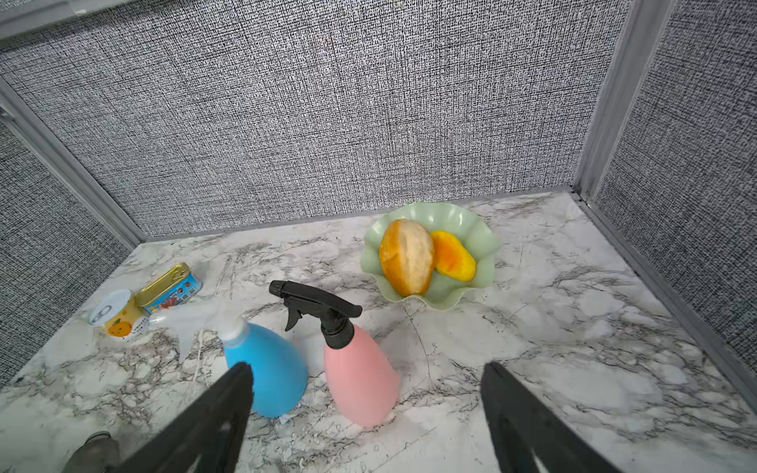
Counting items across the picture from one side, which side, left or right, should you count from for the white nozzle to be counted after the pink bottle @ 361,377?
right
Of the pink bottle @ 361,377 or the white nozzle, which one would someone be wrong to call the one on the left in this photo?
the pink bottle
